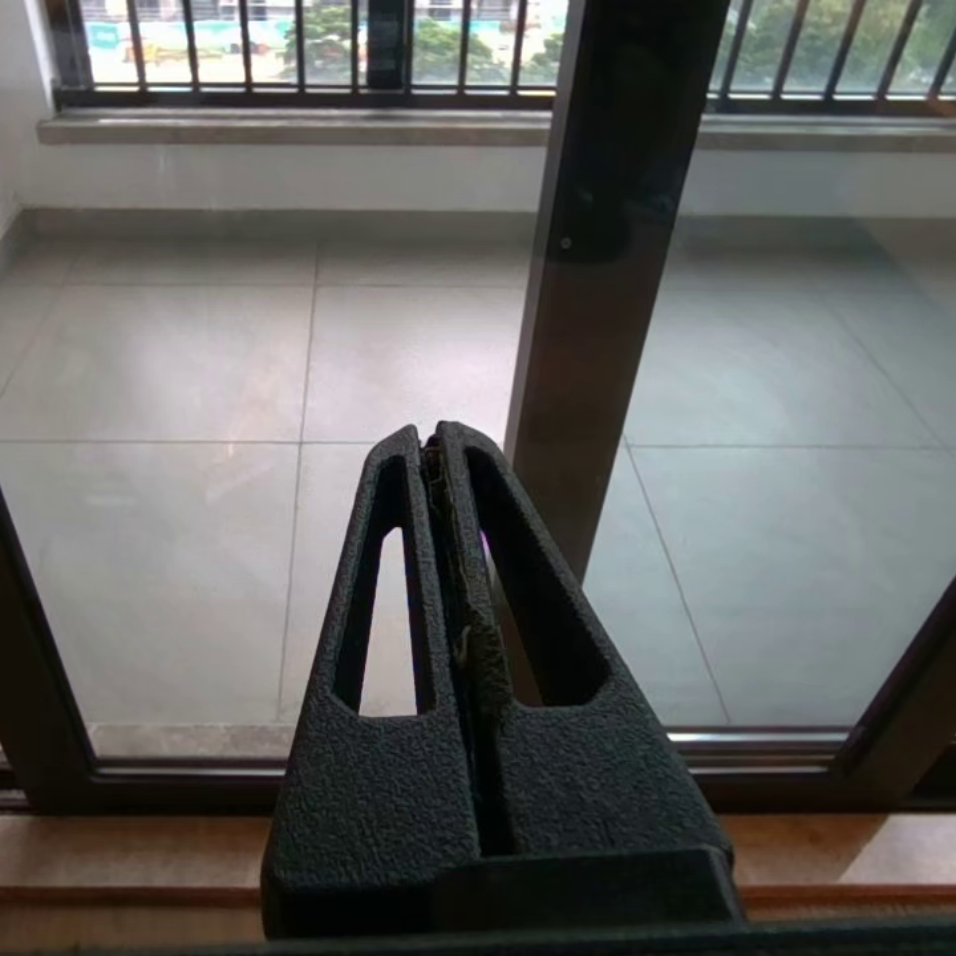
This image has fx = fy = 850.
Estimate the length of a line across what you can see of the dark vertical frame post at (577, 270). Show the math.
Actual size ≈ 8.0 cm
Edge pixels: (532, 260), (656, 290)
Apparent size = √((656 - 532)² + (290 - 260)²) = 128 px
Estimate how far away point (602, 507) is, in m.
0.67
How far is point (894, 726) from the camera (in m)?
0.80
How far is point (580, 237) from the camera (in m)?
0.51
